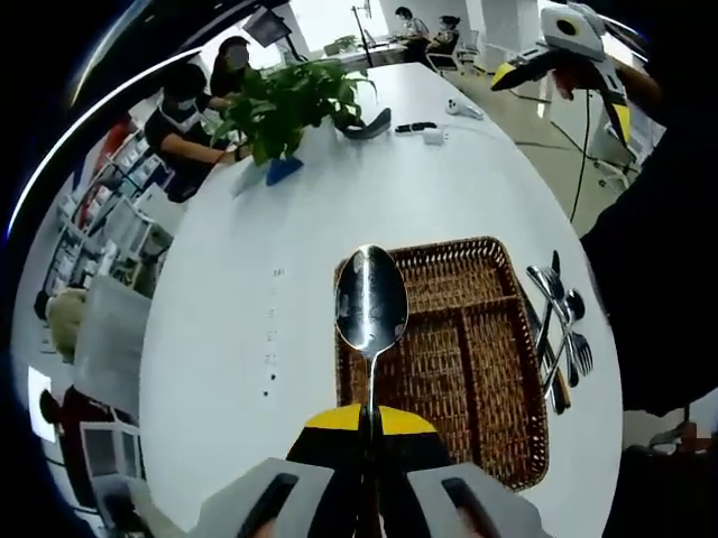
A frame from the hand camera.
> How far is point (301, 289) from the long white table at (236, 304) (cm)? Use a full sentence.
As the crow flies, point (301, 289) to the long white table at (236, 304) is 16.5 centimeters.
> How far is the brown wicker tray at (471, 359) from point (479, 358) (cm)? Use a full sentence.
As the crow flies, the brown wicker tray at (471, 359) to point (479, 358) is 1.2 centimeters.
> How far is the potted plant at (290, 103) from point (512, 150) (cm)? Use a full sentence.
As the crow flies, the potted plant at (290, 103) to point (512, 150) is 54.2 centimeters.
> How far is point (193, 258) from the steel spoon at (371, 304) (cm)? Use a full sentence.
As the crow flies, point (193, 258) to the steel spoon at (371, 304) is 70.1 centimeters.
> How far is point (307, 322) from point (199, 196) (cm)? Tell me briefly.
As the crow flies, point (307, 322) to point (199, 196) is 86.1 centimeters.
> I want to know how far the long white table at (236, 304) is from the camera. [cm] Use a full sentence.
Seen from the camera, the long white table at (236, 304) lies at a depth of 44.4 centimeters.
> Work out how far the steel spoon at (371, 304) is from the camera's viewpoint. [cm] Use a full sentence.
Along the camera's viewing axis, the steel spoon at (371, 304) is 13.7 centimeters out.
